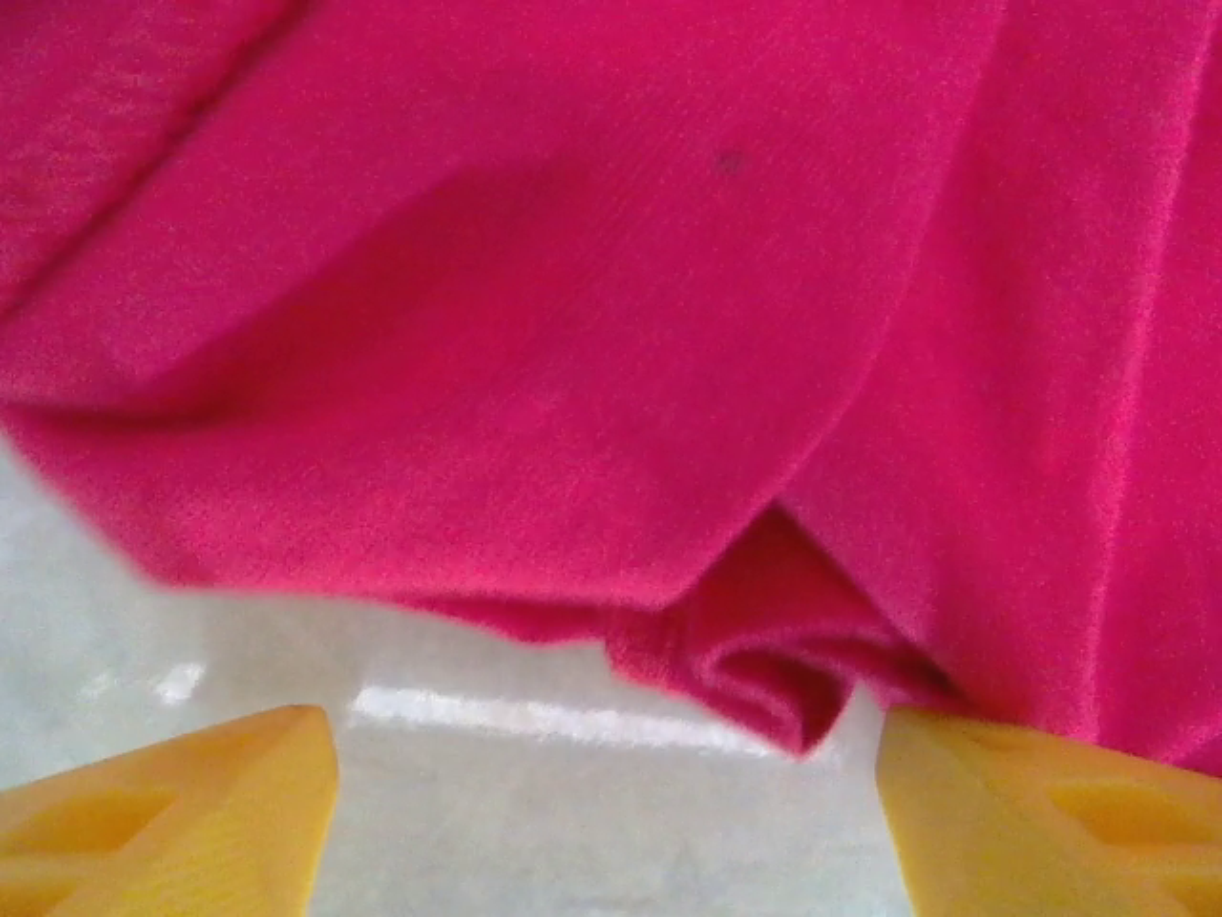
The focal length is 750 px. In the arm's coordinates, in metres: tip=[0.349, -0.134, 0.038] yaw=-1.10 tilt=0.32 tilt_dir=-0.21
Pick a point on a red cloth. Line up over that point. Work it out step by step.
Red cloth: at (753, 344)
Where the gripper would land: (580, 676)
Gap right in the picture ≈ 0.015 m
Gap up in the picture ≈ 0.050 m
Picture right, in the arm's axes = (cos(yaw), sin(yaw)) = (cos(-1.10), sin(-1.10)) = (0.454, -0.891)
Picture up, in the arm's axes = (-sin(yaw), cos(yaw)) = (0.891, 0.454)
Move = gap right * picture right + gap up * picture up = 0.015 * (0.454, -0.891) + 0.050 * (0.891, 0.454) = (0.051, 0.009) m
New position = tip + move = (0.349, -0.134) + (0.051, 0.009) = (0.400, -0.125) m
Length of the move = sqrt(0.051^2 + 0.009^2) = 0.052 m
Lined up to begin with (within 0.02 m)? 0.052 >= 0.02, so no
